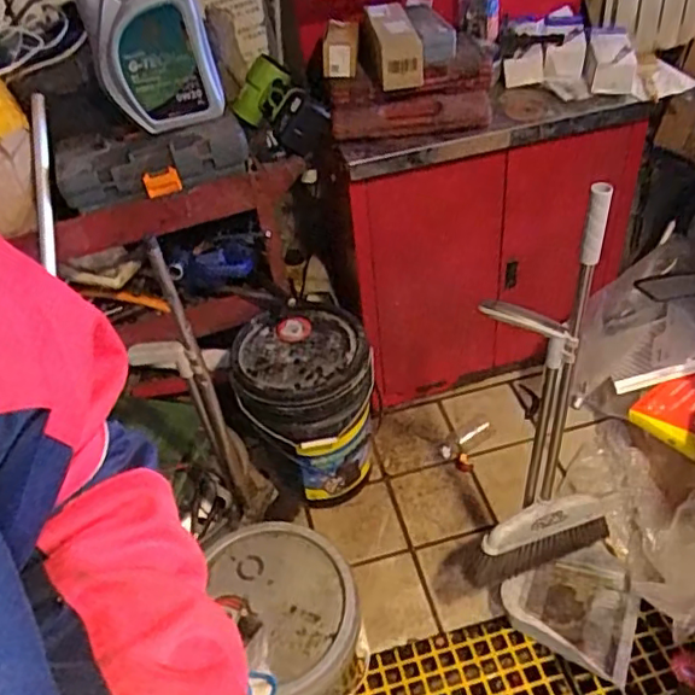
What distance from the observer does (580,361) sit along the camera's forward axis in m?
1.524

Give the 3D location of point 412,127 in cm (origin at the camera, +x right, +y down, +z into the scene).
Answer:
(14.0, -47.8, 152.1)

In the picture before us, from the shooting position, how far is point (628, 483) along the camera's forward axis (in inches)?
66.13

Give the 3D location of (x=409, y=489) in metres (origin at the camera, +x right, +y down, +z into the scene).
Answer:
(0.159, 0.363, 1.810)

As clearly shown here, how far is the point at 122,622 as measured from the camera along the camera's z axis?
12.61 inches

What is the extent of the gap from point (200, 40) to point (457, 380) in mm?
1152

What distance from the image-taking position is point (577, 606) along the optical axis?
4.976ft

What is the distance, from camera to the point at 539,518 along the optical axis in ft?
4.279

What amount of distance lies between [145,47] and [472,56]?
32.65 inches

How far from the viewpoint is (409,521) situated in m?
1.762

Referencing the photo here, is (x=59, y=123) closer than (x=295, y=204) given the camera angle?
Yes

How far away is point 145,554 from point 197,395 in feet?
2.816

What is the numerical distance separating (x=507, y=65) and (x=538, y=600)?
117.2 centimetres

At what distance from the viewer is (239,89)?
5.819ft

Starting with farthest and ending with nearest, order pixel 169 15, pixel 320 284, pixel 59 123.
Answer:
pixel 320 284 → pixel 59 123 → pixel 169 15

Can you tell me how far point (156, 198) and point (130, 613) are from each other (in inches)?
49.83

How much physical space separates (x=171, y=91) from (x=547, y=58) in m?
0.830

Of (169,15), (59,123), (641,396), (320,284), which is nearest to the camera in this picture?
(169,15)

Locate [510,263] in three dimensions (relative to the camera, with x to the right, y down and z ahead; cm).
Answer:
(41.7, -21.4, 178.9)

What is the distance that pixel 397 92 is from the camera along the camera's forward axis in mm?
1478

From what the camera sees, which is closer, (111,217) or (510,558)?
(510,558)

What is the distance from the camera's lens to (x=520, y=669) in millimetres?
1464
